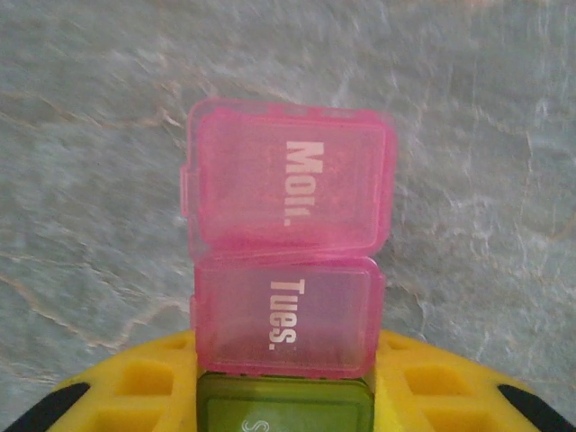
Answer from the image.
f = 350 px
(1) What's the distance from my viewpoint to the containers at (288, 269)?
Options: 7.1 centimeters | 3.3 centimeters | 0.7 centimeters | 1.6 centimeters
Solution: 7.1 centimeters
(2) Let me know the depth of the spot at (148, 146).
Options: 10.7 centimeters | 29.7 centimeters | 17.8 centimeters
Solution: 17.8 centimeters
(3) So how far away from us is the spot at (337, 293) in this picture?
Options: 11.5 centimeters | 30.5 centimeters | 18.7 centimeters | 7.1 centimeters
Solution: 7.1 centimeters
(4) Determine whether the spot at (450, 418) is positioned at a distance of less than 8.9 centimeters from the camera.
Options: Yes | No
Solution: Yes
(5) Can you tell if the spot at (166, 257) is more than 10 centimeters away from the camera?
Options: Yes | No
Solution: Yes
